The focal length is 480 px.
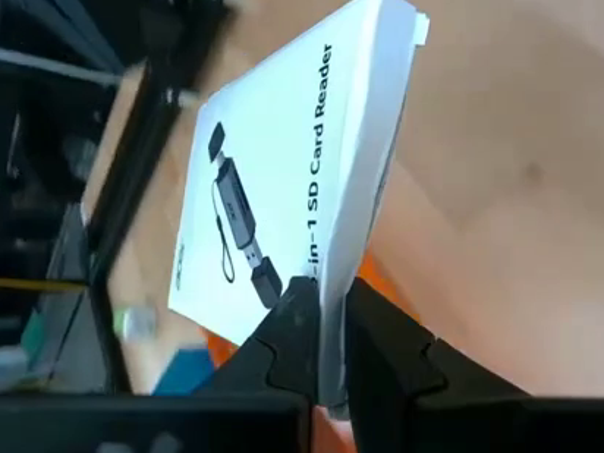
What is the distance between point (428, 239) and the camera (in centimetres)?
24.7

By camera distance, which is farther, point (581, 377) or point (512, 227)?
point (512, 227)

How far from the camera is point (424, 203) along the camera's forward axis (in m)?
0.250

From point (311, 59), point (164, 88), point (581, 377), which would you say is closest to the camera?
point (311, 59)

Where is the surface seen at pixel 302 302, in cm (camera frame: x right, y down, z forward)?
(0.0, 1.4, 9.0)

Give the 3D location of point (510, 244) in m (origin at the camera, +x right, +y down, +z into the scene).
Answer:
(0.092, 0.008, 0.214)

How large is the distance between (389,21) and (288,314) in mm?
63

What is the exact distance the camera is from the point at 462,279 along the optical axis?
232mm

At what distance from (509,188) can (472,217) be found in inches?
0.86

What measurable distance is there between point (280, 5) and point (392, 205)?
0.634 ft

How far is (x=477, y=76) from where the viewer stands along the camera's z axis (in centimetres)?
23.0

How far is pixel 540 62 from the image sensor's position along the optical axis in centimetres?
20.7

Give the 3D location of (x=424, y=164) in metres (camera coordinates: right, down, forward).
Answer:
(0.064, -0.032, 0.251)

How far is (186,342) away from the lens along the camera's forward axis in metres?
0.449

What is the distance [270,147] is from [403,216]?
0.469 feet

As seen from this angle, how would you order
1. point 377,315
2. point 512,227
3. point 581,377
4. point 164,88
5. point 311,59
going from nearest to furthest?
point 377,315
point 311,59
point 581,377
point 512,227
point 164,88

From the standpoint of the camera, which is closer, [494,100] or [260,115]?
[260,115]

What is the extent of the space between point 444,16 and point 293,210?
18.2cm

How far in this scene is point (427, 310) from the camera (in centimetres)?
24.6

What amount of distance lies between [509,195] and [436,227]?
0.040m

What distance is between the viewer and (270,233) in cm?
12.6

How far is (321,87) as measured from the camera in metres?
0.113

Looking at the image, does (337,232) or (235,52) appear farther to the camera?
(235,52)
